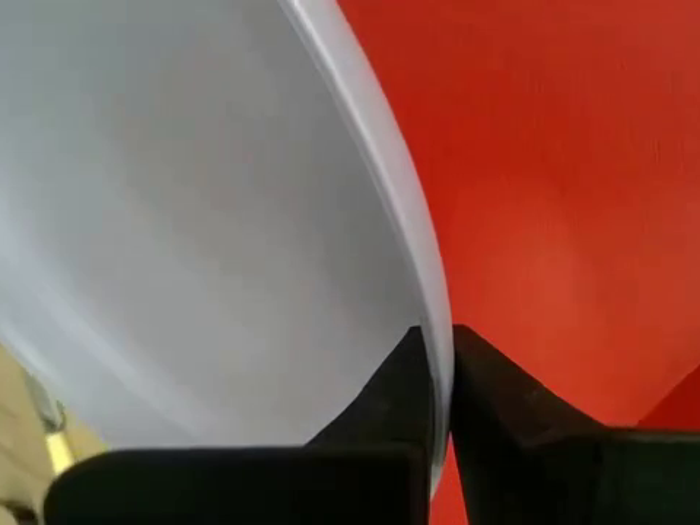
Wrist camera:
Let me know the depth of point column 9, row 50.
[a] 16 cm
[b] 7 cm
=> [a]
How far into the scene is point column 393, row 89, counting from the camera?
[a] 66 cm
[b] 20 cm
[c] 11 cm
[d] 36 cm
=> [b]
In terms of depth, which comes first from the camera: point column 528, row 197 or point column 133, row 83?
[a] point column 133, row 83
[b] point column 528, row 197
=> [a]
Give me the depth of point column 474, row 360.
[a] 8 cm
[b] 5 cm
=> [a]
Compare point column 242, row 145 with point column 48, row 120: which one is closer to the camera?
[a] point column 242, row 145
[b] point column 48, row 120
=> [a]
